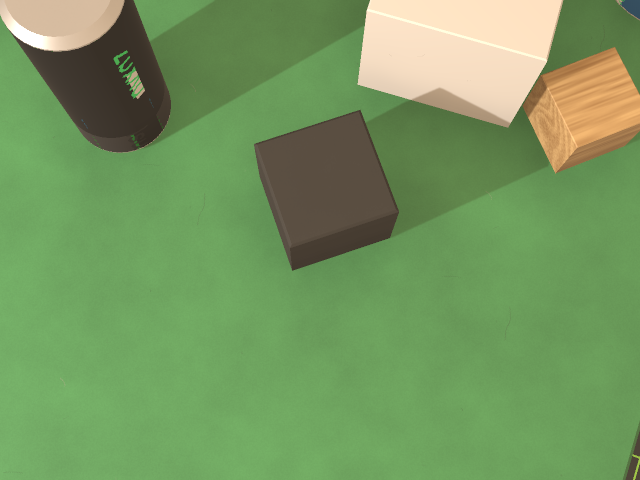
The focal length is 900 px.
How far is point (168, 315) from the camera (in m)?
0.473
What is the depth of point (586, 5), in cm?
51.8
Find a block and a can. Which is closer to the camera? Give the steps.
Block: at (326, 189), depth ≈ 43.3 cm
Can: at (95, 67), depth ≈ 38.9 cm
Compare the depths: 38.9 < 43.3
Answer: can
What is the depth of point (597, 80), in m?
0.461
